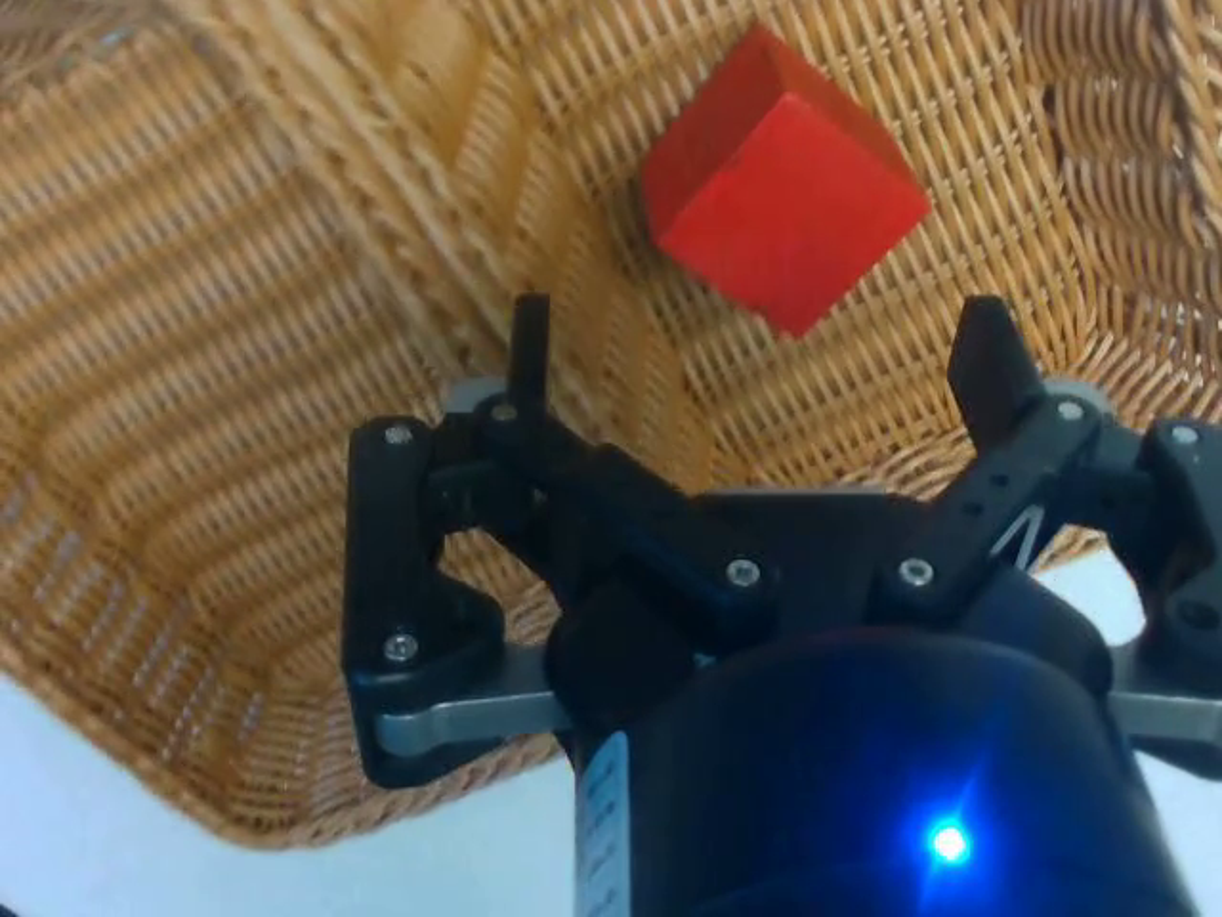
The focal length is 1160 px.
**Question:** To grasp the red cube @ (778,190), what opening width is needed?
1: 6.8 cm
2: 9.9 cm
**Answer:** 1: 6.8 cm

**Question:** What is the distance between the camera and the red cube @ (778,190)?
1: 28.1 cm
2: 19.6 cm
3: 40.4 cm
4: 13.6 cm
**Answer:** 1: 28.1 cm

